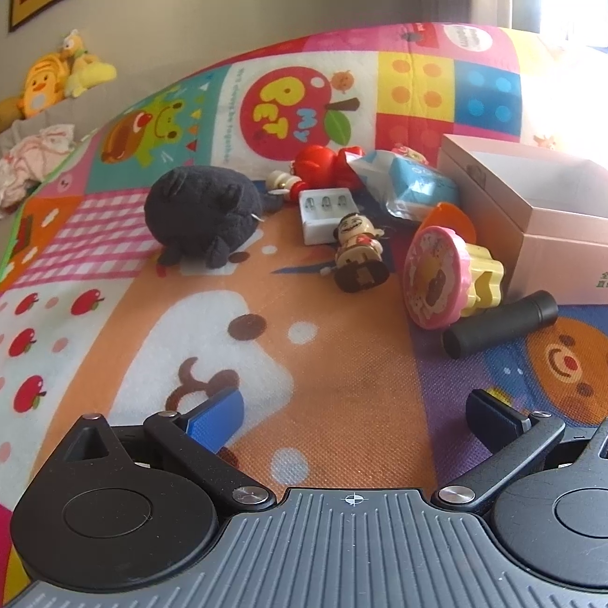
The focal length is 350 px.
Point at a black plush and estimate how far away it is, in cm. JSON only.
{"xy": [202, 212], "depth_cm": 21.2}
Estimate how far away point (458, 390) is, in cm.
16.2
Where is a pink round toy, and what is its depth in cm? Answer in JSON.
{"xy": [451, 277], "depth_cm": 16.6}
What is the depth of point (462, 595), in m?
0.036
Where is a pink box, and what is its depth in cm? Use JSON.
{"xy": [568, 228], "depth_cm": 17.6}
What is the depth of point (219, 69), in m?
0.373
